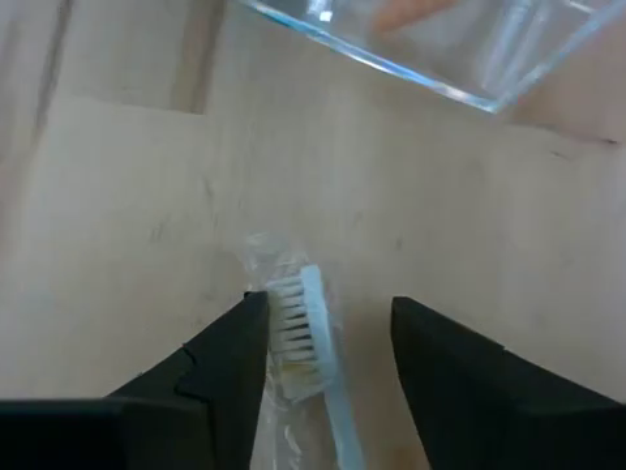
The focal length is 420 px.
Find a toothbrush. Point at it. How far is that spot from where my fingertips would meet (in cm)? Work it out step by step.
Where the fingertips would meet: at (331, 313), depth ≈ 11.0 cm
Toothbrush: at (304, 354), depth ≈ 10.8 cm
Forward = object depth - fingertip depth = 10.8 - 11.0 = -0.2 cm
Right of the fingertips ≈ -0.7 cm
Down from the fingertips ≈ 1.0 cm
Distance = sqrt(forward^2 + right^2 + down^2) = sqrt((-0.2)^2 + (-0.7)^2 + 1.0^2) = 1.2 cm
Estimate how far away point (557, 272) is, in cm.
11.7
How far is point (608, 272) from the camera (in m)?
0.118
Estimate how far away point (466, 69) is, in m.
0.123
